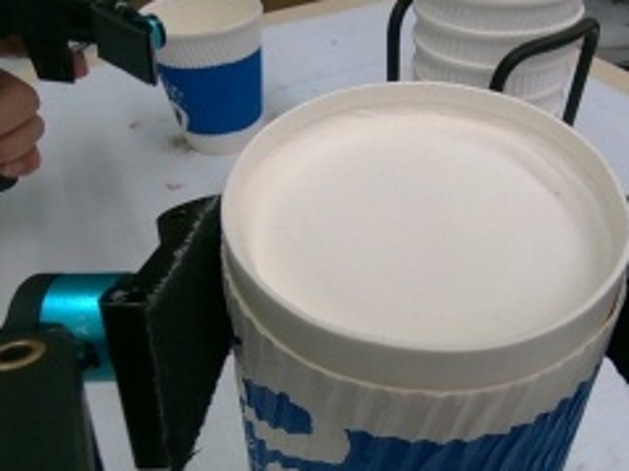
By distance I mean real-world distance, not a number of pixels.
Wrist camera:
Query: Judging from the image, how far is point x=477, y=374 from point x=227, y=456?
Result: 19.7 cm
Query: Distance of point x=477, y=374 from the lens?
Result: 6.7 cm
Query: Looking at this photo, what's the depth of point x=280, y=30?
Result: 59.6 cm
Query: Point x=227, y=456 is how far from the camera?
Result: 24.0 cm
